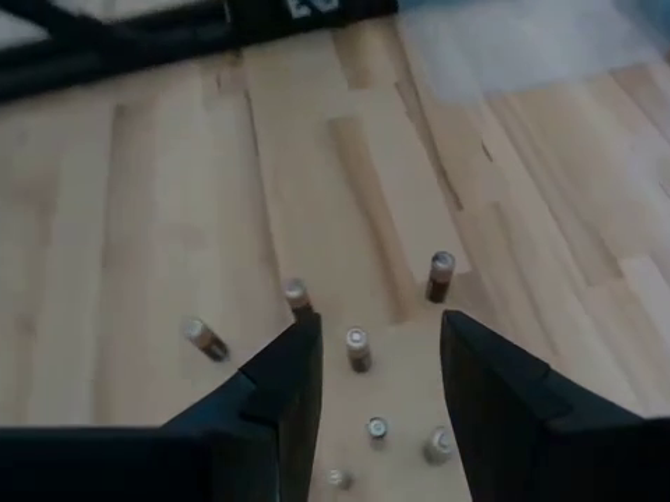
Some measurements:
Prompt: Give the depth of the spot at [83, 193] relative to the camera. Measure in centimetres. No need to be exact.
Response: Roughly 39 cm

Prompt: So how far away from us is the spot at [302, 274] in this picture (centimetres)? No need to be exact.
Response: Roughly 33 cm

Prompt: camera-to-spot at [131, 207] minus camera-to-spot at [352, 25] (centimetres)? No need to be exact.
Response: Roughly -9 cm

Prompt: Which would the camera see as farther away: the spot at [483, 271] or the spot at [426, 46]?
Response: The spot at [426, 46]

